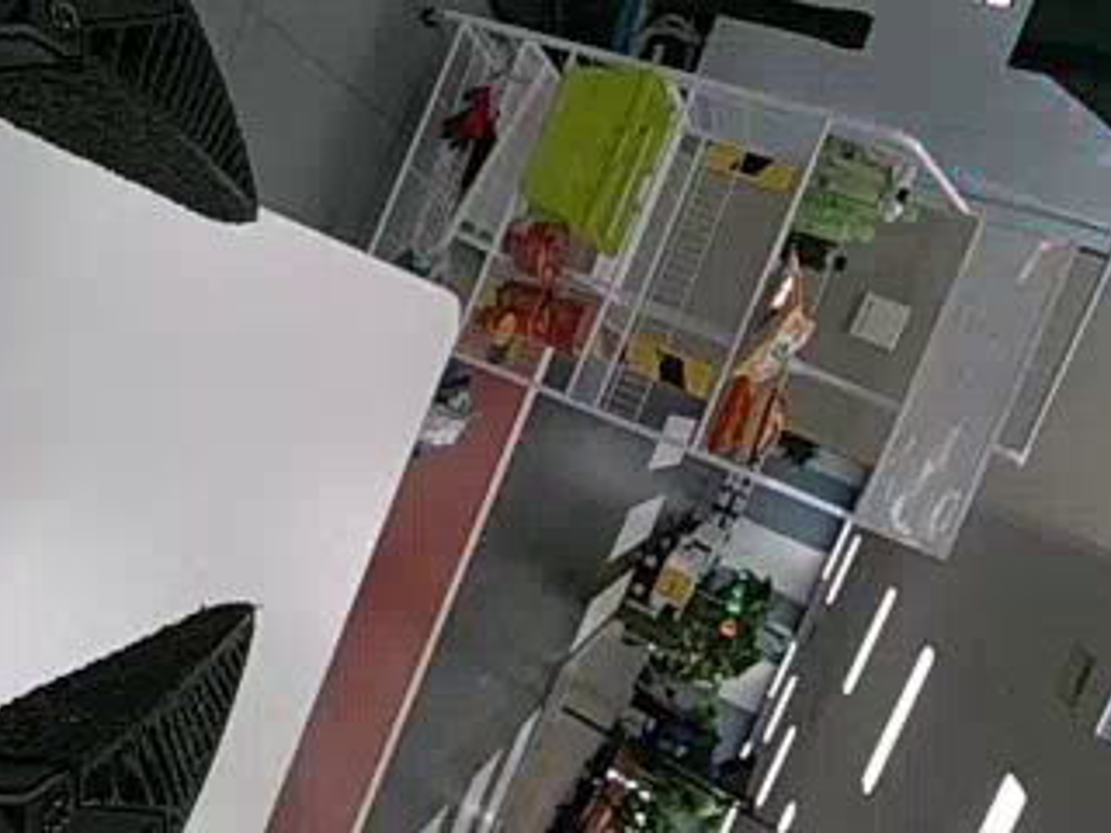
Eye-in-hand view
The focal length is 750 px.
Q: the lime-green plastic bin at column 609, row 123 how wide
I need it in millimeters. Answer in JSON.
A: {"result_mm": 254}
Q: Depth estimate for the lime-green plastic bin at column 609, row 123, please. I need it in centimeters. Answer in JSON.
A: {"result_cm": 153.2}
